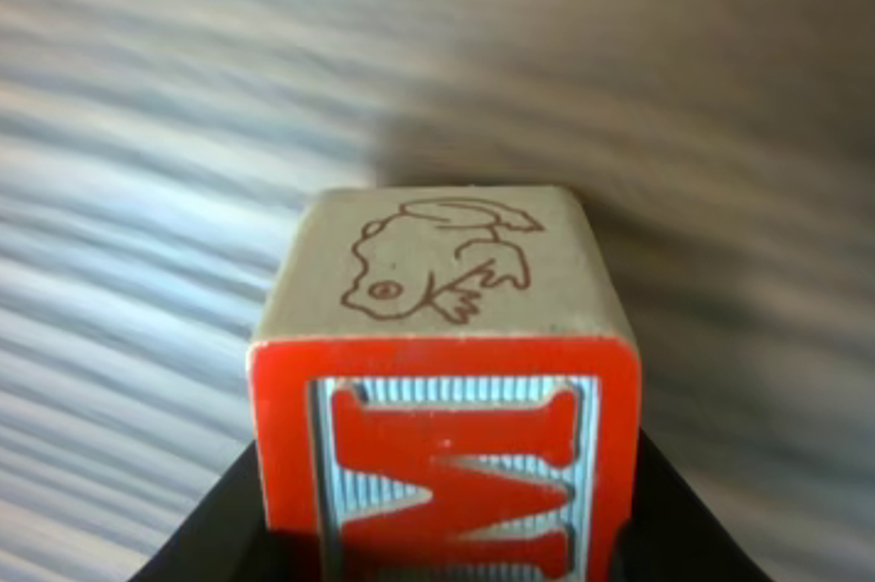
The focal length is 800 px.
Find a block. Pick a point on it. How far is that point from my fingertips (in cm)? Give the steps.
Where the fingertips would meet: at (448, 458), depth ~ 9.5 cm
Block: at (446, 359), depth ~ 6.4 cm
Ahead = object depth - fingertip depth = 6.4 - 9.5 = -3.1 cm
Right of the fingertips ~ 0.0 cm
Down from the fingertips ~ -1.9 cm
Straight-line distance = sqrt(ahead**2 + right**2 + down**2) = sqrt((-3.1)**2 + 0.0**2 + (-1.9)**2) = 3.6 cm
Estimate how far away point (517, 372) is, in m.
0.06
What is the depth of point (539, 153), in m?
0.09
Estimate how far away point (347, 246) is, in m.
0.08
